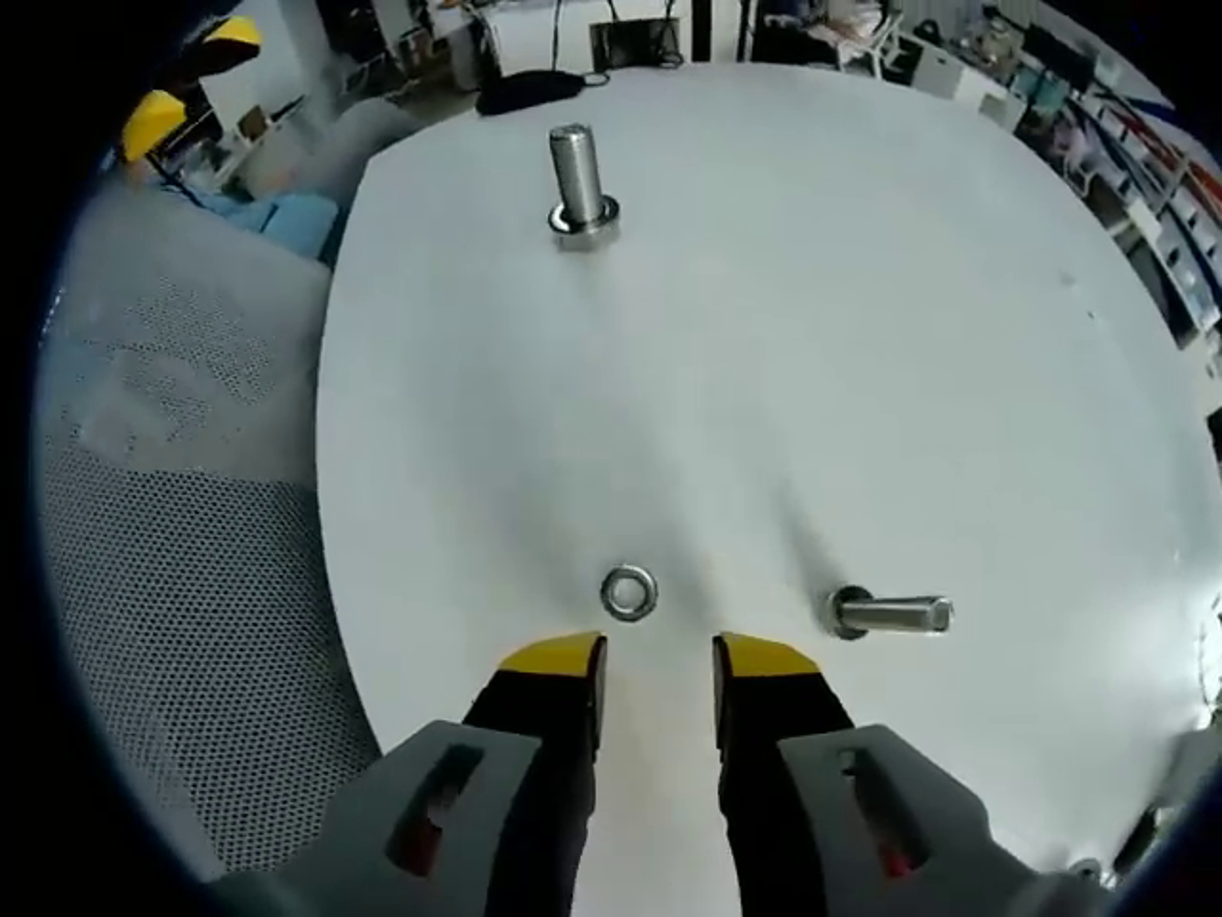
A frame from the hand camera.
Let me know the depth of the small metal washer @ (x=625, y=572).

Roughly 0.134 metres.

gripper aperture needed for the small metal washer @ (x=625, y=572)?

Probably around 0.019 metres.

